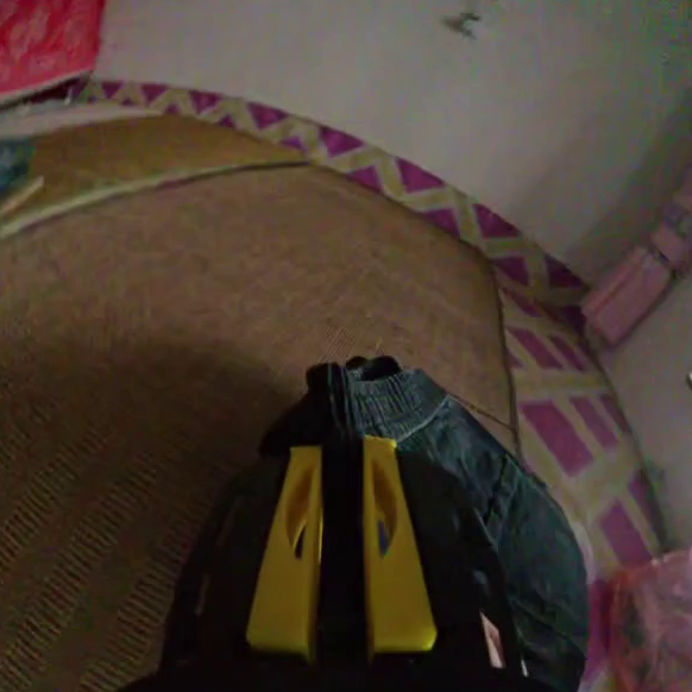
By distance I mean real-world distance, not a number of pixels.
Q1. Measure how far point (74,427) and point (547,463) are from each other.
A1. ~91.3 cm

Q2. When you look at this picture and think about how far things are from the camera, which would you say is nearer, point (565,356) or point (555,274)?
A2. point (565,356)

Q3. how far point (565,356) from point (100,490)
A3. ~162.9 cm

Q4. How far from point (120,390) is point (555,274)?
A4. ~222.3 cm

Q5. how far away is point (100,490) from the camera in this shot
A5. ~29.0 cm

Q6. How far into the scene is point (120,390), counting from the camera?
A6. ~39.7 cm

